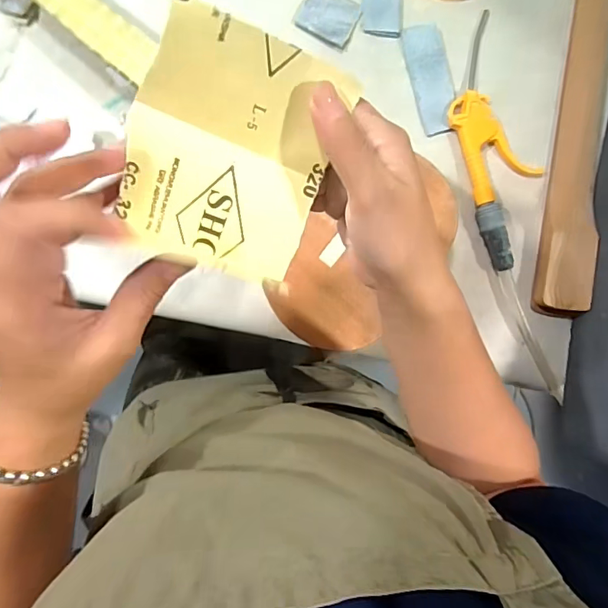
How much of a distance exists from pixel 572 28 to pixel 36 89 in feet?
1.939

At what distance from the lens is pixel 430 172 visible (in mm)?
425

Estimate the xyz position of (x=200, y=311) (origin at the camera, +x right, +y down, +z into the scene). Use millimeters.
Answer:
(-105, 6, 483)

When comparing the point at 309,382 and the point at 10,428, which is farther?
the point at 309,382

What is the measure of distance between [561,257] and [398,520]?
0.402 metres

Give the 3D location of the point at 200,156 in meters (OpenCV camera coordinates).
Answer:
(-0.048, -0.070, 0.216)

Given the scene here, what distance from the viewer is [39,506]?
25.9 centimetres

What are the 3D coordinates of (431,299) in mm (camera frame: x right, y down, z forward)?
(68, -3, 236)

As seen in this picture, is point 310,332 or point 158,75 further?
point 310,332

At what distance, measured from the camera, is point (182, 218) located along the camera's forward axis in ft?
0.758

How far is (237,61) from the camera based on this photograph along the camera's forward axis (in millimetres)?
191

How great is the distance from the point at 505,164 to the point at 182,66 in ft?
1.392

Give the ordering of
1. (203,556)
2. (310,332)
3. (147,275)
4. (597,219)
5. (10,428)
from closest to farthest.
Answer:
(203,556), (147,275), (10,428), (310,332), (597,219)

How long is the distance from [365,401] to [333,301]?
0.119 metres

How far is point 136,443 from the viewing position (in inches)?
20.77

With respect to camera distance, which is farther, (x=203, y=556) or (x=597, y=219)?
(x=597, y=219)

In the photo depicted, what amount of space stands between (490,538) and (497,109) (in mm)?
469

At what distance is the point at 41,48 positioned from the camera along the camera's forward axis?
1.520 ft

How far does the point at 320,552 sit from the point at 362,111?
7.45 inches

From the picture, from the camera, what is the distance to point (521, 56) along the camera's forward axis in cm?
50.0

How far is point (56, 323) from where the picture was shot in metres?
0.199

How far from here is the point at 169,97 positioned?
7.82 inches

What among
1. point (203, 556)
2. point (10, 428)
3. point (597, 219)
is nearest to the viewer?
point (203, 556)
